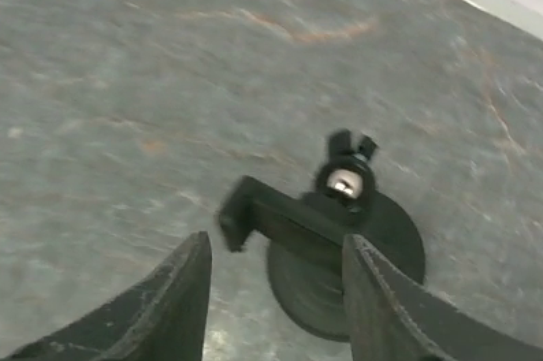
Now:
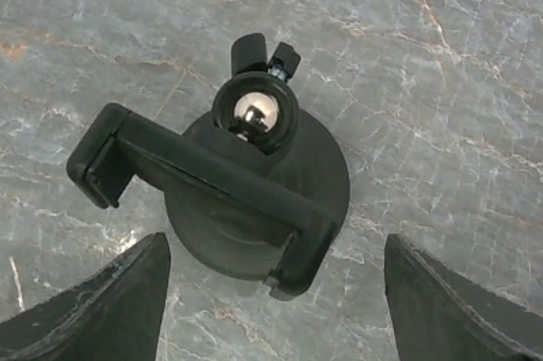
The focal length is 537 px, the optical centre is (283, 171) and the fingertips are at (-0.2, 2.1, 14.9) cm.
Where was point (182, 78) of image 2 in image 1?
[282, 168]
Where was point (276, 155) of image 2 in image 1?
[361, 217]
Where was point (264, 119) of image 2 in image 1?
[351, 189]
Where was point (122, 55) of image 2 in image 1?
[235, 150]
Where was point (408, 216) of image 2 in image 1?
[480, 290]
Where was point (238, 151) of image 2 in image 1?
[332, 211]
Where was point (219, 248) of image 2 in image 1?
[310, 309]
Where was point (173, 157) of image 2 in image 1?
[286, 211]
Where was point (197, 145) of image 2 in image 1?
[303, 204]
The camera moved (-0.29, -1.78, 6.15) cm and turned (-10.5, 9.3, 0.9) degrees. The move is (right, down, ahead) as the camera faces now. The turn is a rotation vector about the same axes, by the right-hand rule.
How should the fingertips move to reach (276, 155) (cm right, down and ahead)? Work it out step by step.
Same point in image 1: (361, 217)
Lens distortion: small
Without the rotation = (361, 217) rotated by (10.5, -9.3, -0.9) degrees = (273, 118)
Shift in y = 118 - 155 = -37 px
Pixels from centre = 118 - 171 = -53 px
Depth = (focal length * move down - pixels from centre * move ahead) / shift = (537 * (-1.78) - (-53) * 6.15) / (-37) = (-955.86 - (-325.95)) / (-37) = -629.91 / (-37) = 17.0 cm
Right of the camera = (x - centre x) * depth / focal length = (276 - 283) * 17.0 / 537 = -0.2 cm
Down from the camera = (y - centre y) * depth / focal length = (155 - 171) * 17.0 / 537 = -0.5 cm
From the fingertips = (right, down, depth) - fingertips = (-0.2, -0.5, 17.0) - (-0.2, 2.1, 14.9) = (0.0, -2.6, 2.1) cm
Is that point where the fingertips would close? no
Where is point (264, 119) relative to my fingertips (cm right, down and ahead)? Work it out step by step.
Same point in image 1: (351, 189)
Lens distortion: small
Without the rotation = (351, 189) rotated by (10.5, -9.3, -0.9) degrees = (263, 90)
Shift in y = 90 - 119 = -29 px
Pixels from centre = 90 - 171 = -81 px
Depth = (focal length * move down - pixels from centre * move ahead) / shift = (537 * (-1.78) - (-81) * 6.15) / (-29) = (-955.86 - (-498.15)) / (-29) = -457.71 / (-29) = 15.8 cm
Right of the camera = (x - centre x) * depth / focal length = (264 - 283) * 15.8 / 537 = -0.6 cm
Down from the camera = (y - centre y) * depth / focal length = (119 - 171) * 15.8 / 537 = -1.5 cm
From the fingertips = (right, down, depth) - fingertips = (-0.6, -1.5, 15.8) - (-0.2, 2.1, 14.9) = (-0.4, -3.6, 0.9) cm
Is that point where the fingertips would close? no
